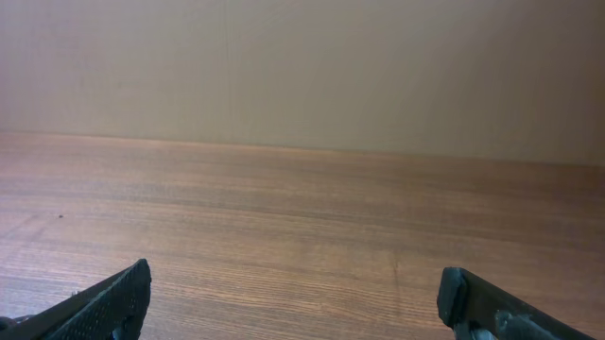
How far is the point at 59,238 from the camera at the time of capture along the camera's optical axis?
0.381 m

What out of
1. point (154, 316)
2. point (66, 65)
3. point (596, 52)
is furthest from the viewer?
point (66, 65)

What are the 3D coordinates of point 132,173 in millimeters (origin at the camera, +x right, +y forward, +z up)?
(-291, 534, -7)

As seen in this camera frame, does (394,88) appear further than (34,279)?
Yes

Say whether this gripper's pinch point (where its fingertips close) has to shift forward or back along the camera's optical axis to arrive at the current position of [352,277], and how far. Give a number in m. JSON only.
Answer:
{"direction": "forward", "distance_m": 0.236}

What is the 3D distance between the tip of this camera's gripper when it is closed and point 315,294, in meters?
0.235

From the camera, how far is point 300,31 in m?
0.533

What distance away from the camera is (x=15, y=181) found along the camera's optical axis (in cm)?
50.4

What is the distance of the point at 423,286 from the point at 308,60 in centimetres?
41.2

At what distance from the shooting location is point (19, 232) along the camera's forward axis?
0.389m

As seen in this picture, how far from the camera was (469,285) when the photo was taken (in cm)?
8.2

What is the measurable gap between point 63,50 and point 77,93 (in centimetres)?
8.5

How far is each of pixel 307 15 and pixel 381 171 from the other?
0.977 feet

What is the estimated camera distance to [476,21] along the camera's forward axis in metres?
0.489

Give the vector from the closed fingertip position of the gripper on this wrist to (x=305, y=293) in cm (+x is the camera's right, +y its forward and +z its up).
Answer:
(0.7, 21.7, -9.1)

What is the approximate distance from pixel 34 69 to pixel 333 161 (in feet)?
2.129

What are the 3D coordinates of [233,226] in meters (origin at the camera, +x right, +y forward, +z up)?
(-0.087, 0.407, -0.076)

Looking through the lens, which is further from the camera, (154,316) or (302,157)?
(302,157)

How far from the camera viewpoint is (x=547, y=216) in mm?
427

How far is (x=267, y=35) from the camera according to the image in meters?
0.543

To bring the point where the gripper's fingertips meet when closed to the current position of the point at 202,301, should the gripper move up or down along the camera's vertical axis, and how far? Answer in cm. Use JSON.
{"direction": "down", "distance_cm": 9.6}

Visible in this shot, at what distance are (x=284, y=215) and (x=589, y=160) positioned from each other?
58.2 cm

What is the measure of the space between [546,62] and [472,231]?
13.13 inches

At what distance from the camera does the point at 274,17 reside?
528 millimetres

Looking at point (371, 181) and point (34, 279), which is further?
point (371, 181)

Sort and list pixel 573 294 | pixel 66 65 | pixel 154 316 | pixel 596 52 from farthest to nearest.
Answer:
1. pixel 66 65
2. pixel 596 52
3. pixel 573 294
4. pixel 154 316

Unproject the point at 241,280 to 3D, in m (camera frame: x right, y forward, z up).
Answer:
(-0.062, 0.326, -0.118)
